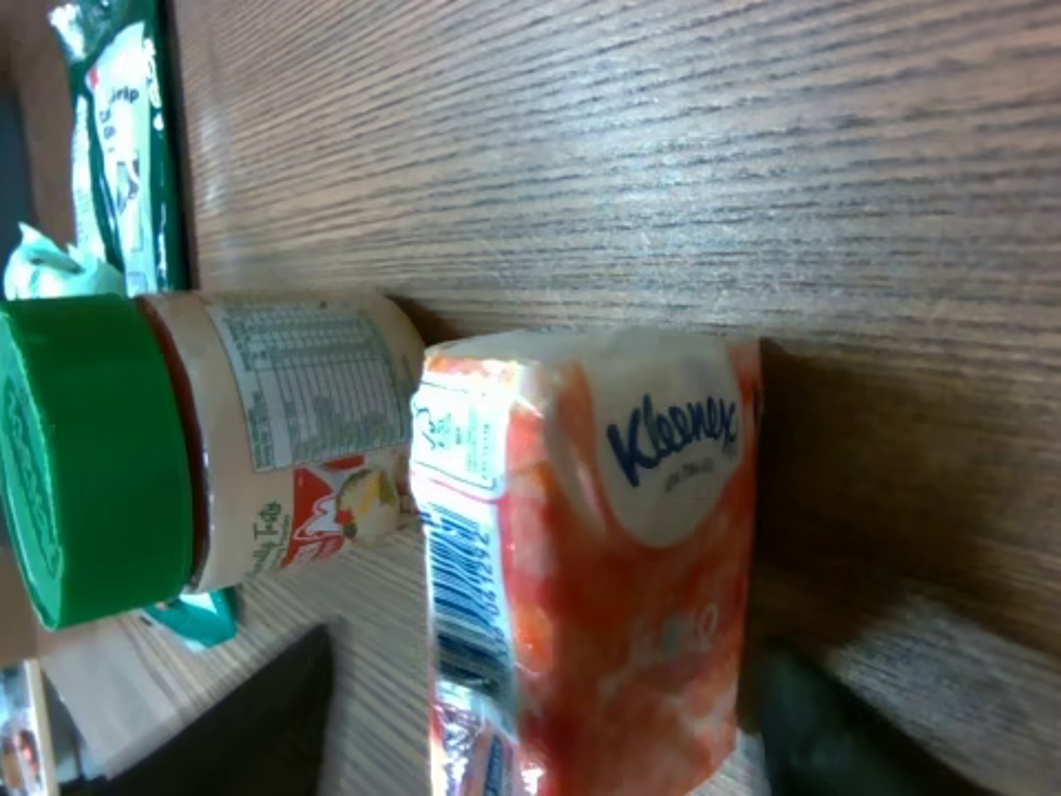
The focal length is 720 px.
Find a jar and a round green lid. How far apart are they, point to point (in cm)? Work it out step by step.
Jar: at (202, 412), depth ≈ 13.1 cm
Round green lid: at (82, 407), depth ≈ 12.1 cm
Offset across the image ≈ 1.5 cm
Depth offset = 13.1 - 12.1 = 1.0 cm
Distance = √(offset across the image² + depth offset²) = √(1.5² + 1.0²) = 1.8 cm
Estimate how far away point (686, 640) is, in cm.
9.6
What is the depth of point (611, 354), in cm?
8.5
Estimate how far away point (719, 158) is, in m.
0.116
